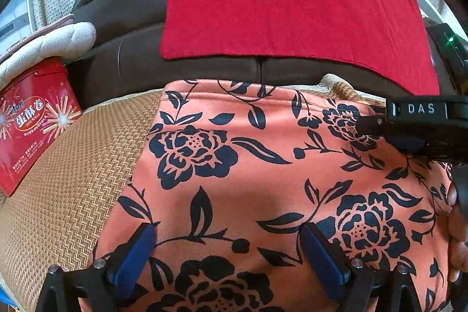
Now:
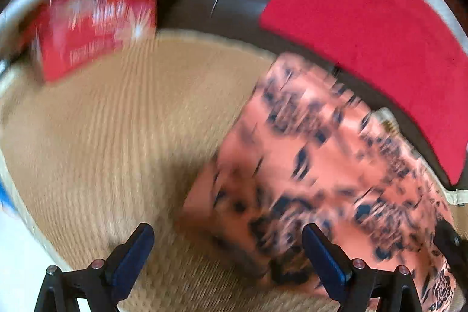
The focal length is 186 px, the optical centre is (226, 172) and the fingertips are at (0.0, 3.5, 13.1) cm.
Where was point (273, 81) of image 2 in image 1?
[164, 117]
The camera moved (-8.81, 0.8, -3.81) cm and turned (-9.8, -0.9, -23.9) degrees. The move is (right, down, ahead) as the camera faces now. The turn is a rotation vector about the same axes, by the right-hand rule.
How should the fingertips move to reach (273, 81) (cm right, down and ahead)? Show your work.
Same point in image 1: (164, 117)
Lens distortion: too large to triangulate
Estimated depth ≈ 21.2 cm
Right of the camera ≈ 6.0 cm
Down from the camera ≈ -11.7 cm
From the fingertips = (right, down, depth) - fingertips = (6.0, -11.7, 21.2) - (0.0, 3.5, 13.1) = (6.0, -15.2, 8.1) cm
Between the fingers? no
